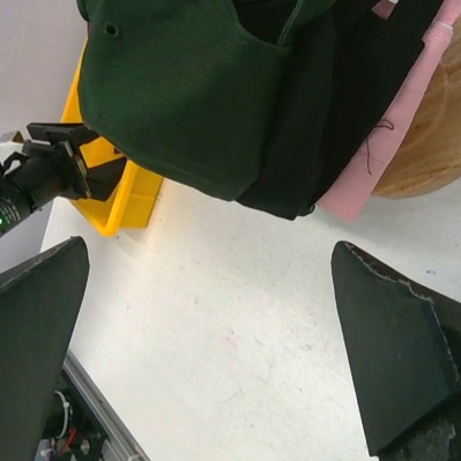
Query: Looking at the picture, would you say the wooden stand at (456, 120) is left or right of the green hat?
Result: Right.
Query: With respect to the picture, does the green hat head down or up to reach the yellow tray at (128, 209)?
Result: Down.
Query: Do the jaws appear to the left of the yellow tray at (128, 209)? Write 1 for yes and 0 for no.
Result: 0
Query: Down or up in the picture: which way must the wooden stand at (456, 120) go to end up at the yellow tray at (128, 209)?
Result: Down.
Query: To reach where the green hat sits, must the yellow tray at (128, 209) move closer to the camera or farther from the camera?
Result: Closer.
